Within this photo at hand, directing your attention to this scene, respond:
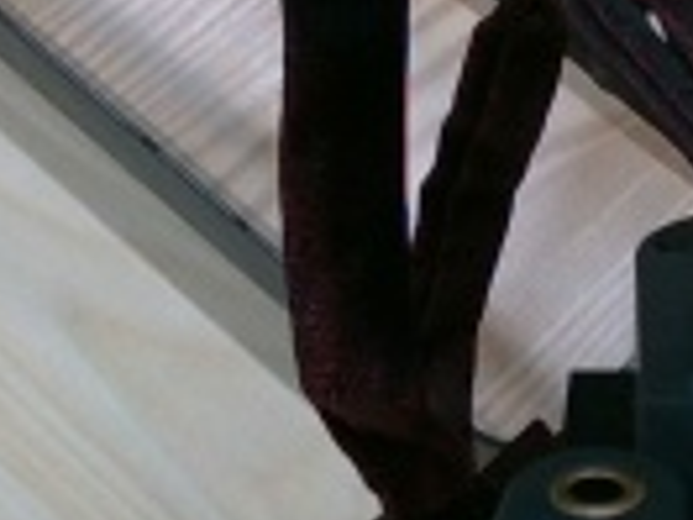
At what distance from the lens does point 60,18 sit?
0.986ft

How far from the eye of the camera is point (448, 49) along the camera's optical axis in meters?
0.296

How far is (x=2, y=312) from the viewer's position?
0.279m

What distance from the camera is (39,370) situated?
273mm

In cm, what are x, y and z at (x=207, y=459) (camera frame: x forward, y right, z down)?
(26.4, -2.8, 4.3)

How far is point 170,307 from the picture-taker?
0.914 feet

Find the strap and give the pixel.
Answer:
[685,86]

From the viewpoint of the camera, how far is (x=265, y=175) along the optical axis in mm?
283

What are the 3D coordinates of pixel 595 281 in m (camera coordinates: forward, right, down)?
(0.270, 0.060, 0.005)

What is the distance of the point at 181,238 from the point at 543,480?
0.720 ft

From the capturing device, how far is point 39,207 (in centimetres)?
28.9

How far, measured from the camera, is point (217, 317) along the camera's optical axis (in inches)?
10.91
